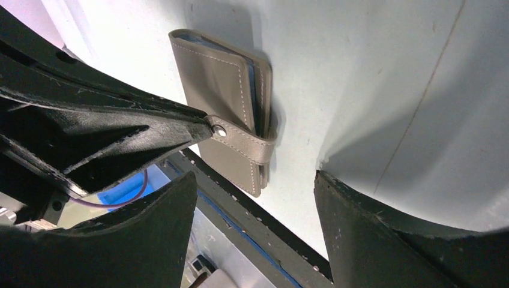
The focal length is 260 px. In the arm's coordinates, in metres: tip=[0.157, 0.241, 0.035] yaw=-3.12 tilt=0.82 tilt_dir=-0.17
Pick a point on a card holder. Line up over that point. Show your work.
Card holder: at (225, 75)
Spot straight below the gripper: (285, 153)
Gap right in the picture: about -0.031 m
Gap up in the picture: about 0.049 m
Picture right, in the arm's axes = (cos(yaw), sin(yaw)) = (cos(-3.12), sin(-3.12)) = (-1.000, -0.022)
Picture up, in the arm's axes = (-sin(yaw), cos(yaw)) = (0.022, -1.000)
Move = gap right * picture right + gap up * picture up = -0.031 * (-1.000, -0.022) + 0.049 * (0.022, -1.000) = (0.032, -0.048) m
Target = tip + move = (0.157, 0.241) + (0.032, -0.048) = (0.189, 0.193) m
Length of the move = sqrt(0.032^2 + (-0.048)^2) = 0.058 m
Lined up before the move (within 0.02 m)? 0.058 >= 0.02, so no
